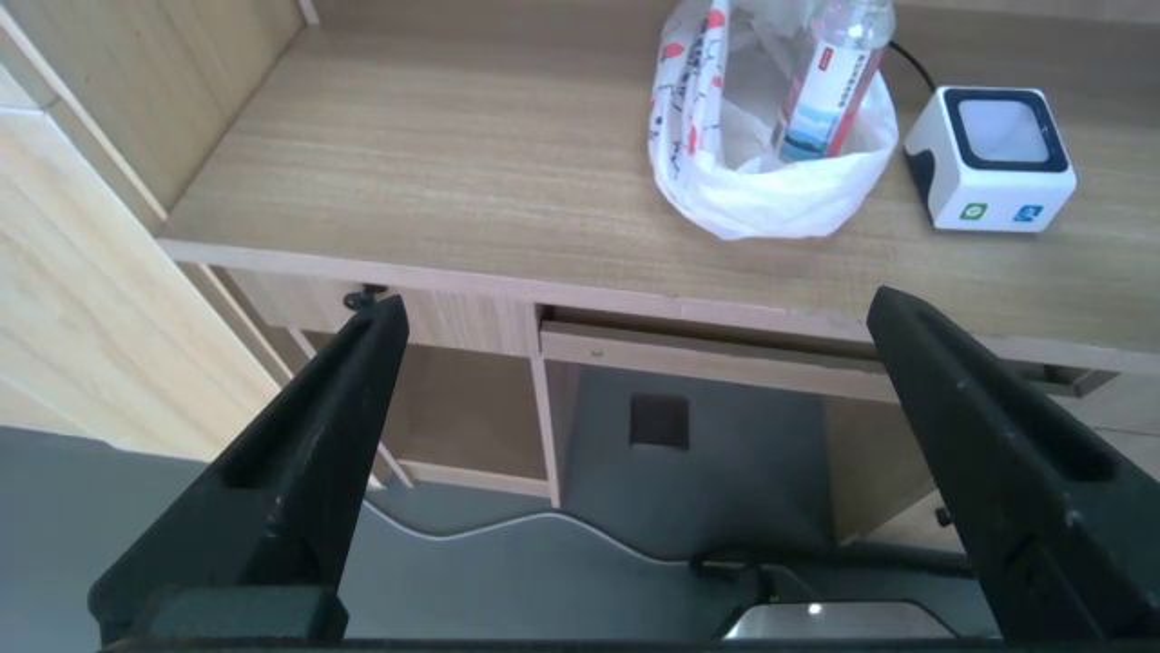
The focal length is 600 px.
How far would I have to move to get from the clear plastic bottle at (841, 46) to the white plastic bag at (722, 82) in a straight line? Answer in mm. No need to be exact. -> 119 millimetres
